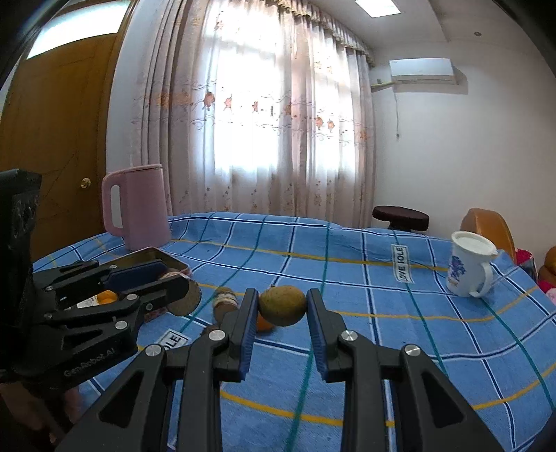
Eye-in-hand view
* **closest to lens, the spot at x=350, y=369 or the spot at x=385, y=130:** The spot at x=350, y=369
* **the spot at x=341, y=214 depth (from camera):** 7 feet
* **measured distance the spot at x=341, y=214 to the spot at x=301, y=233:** 6 feet
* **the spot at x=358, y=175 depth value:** 7 feet
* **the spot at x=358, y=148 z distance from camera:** 7 feet
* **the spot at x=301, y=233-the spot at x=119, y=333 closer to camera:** The spot at x=119, y=333
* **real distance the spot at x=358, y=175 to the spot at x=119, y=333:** 8 feet
